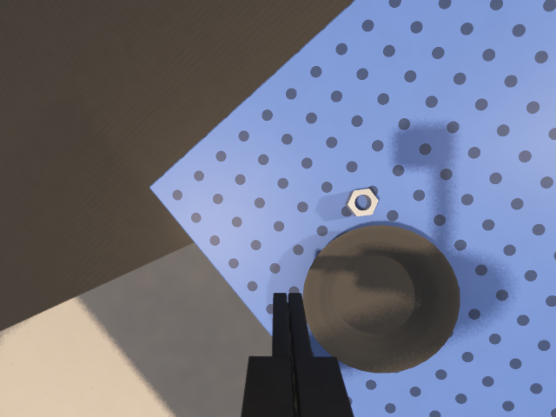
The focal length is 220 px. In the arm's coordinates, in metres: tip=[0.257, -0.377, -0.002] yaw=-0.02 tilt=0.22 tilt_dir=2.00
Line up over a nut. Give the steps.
Nut: at (369, 202)
Where the gripper would land: (290, 264)
Gap right in the picture ~ 0.079 m
Gap up in the picture ~ 0.070 m
Picture right, in the arm's axes = (cos(yaw), sin(yaw)) = (cos(-0.02), sin(-0.02)) = (1.000, -0.020)
Picture up, in the arm's axes = (-sin(yaw), cos(yaw)) = (0.020, 1.000)
Move = gap right * picture right + gap up * picture up = 0.079 * (1.000, -0.020) + 0.070 * (0.020, 1.000) = (0.080, 0.068) m
New position = tip + move = (0.257, -0.377) + (0.080, 0.068) = (0.337, -0.309) m
Length of the move = sqrt(0.080**2 + 0.068**2) = 0.105 m
Already lined up (within 0.02 m)? 0.105 >= 0.02, so no
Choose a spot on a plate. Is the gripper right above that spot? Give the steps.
Plate: at (381, 299)
Where the gripper would land: (290, 264)
Gap right in the picture ~ 0.097 m
Gap up in the picture ~ -0.031 m
Picture right, in the arm's axes = (cos(yaw), sin(yaw)) = (cos(-0.02), sin(-0.02)) = (1.000, -0.020)
Picture up, in the arm's axes = (-sin(yaw), cos(yaw)) = (0.020, 1.000)
Move = gap right * picture right + gap up * picture up = 0.097 * (1.000, -0.020) + (-0.031) * (0.020, 1.000) = (0.096, -0.033) m
New position = tip + move = (0.257, -0.377) + (0.096, -0.033) = (0.353, -0.410) m
Length of the move = sqrt(0.096**2 + (-0.033)**2) = 0.102 m
Lined up (within 0.02 m)? 0.102 >= 0.02, so no
